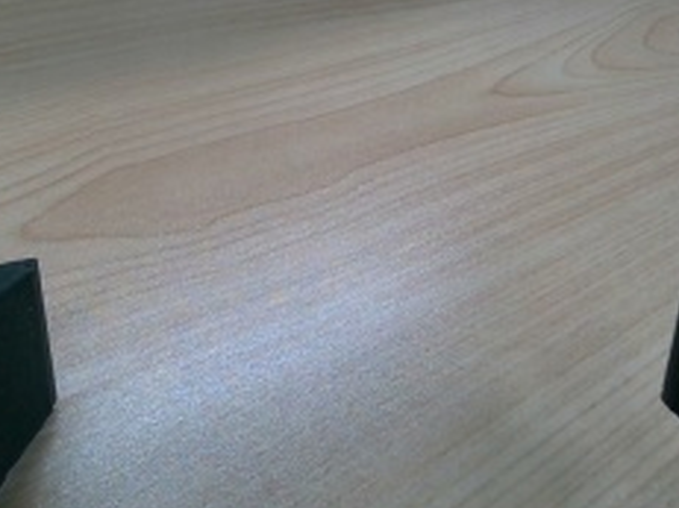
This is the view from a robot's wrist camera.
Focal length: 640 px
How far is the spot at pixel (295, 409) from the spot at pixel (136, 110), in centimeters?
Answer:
Around 6.5 centimeters
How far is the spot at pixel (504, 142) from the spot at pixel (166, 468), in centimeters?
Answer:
Around 9.5 centimeters
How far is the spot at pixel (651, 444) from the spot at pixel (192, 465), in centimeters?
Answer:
Around 6.3 centimeters
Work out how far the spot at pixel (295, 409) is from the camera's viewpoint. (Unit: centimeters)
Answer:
Around 8.3 centimeters
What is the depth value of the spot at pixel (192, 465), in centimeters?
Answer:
Around 7.5 centimeters
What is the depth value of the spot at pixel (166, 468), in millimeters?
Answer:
Around 74 millimeters
